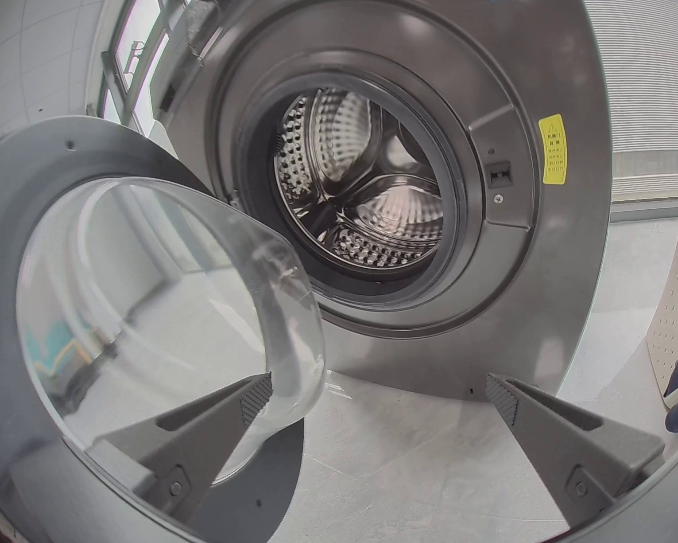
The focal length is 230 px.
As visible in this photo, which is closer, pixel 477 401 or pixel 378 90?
pixel 378 90

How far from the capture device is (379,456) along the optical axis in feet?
1.333

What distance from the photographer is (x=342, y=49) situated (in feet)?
0.491

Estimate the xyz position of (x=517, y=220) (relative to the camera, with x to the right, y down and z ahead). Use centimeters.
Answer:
(15.6, -4.5, 16.4)

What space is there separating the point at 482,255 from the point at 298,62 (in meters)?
0.267

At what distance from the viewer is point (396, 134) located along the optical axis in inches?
16.62

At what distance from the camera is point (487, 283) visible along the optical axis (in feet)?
0.724

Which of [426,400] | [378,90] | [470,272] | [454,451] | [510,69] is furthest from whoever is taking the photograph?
[426,400]

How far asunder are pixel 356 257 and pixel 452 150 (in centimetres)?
28.0

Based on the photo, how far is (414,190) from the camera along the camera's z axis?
19.18 inches

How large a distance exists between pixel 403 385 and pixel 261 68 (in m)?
0.609

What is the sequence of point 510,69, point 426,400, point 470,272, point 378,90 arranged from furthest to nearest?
point 426,400 > point 470,272 > point 378,90 > point 510,69

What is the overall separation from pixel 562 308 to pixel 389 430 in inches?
16.97

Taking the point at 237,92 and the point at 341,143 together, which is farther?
the point at 341,143

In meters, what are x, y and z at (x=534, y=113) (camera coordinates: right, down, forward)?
(0.137, -0.114, 0.107)

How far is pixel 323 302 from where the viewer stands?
41.7 cm

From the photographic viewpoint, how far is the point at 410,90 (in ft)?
0.492

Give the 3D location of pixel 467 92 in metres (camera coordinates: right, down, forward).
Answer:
(0.092, -0.135, 0.127)

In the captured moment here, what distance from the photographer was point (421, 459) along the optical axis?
1.193ft

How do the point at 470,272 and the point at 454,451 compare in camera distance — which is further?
the point at 454,451

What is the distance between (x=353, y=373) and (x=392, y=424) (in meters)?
0.167

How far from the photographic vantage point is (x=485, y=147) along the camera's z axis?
0.146 m

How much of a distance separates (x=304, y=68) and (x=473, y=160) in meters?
0.181
